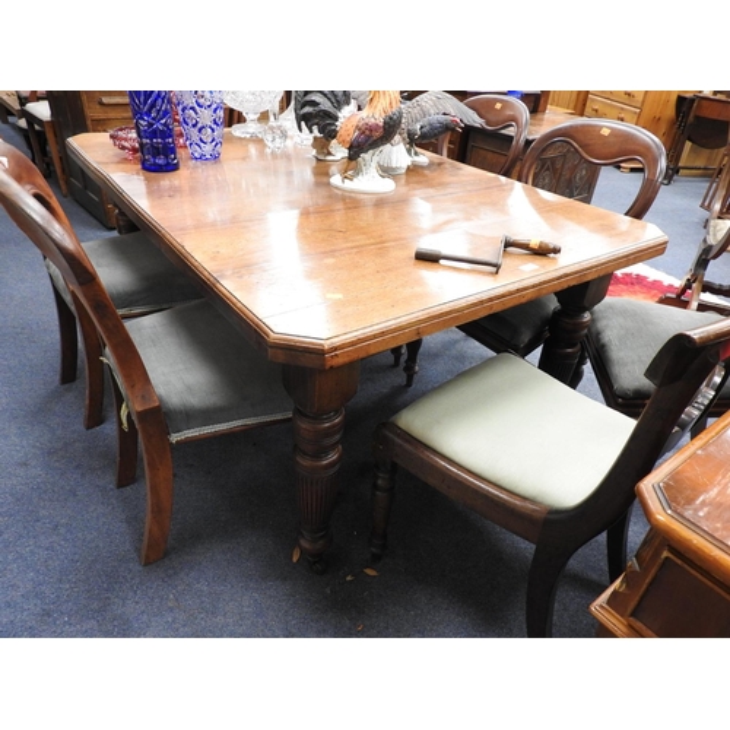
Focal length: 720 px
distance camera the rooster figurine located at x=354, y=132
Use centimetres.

163.3 cm or so.

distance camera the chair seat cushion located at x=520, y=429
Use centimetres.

143.4 cm or so.

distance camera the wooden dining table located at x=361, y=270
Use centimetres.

138.1 cm or so.

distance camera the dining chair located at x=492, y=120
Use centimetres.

222.1 cm or so.

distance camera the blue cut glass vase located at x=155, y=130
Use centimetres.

172.2 cm or so.

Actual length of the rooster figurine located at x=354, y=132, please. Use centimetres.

It measures roughly 29.4 cm.

